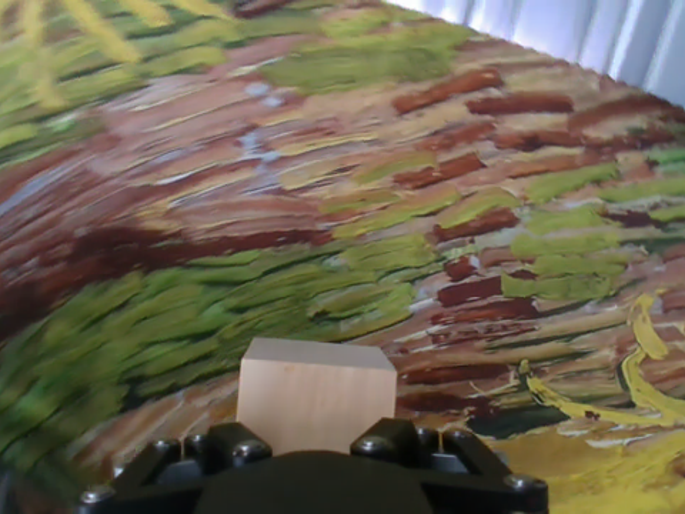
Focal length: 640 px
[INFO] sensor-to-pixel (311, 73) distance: 338 mm
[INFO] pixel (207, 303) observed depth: 344 mm
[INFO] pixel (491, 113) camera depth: 345 mm
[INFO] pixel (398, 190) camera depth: 345 mm
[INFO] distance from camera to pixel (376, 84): 340 mm
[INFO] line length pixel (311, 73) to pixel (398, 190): 77 mm
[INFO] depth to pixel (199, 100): 336 mm
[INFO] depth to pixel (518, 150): 347 mm
